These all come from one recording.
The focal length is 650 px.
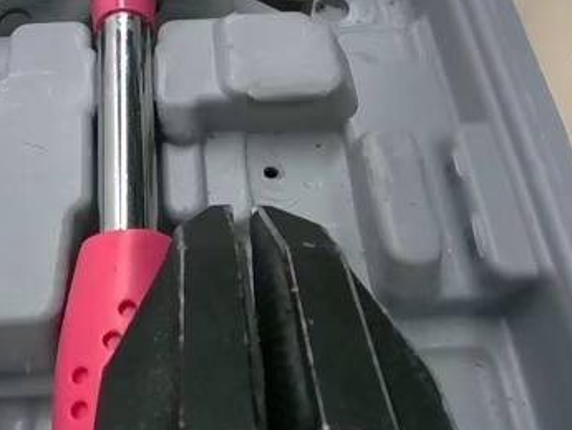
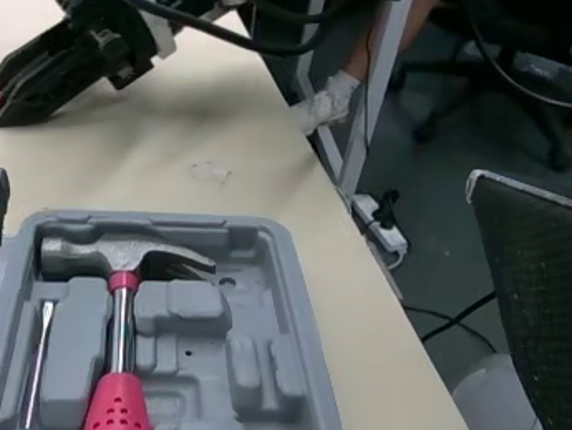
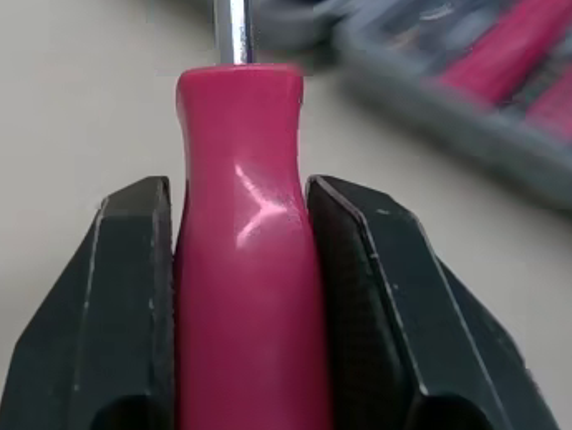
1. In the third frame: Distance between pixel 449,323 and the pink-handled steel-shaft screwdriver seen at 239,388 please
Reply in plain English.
0.9 inches or so.
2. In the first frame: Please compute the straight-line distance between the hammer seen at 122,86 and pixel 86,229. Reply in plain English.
~1.0 inches
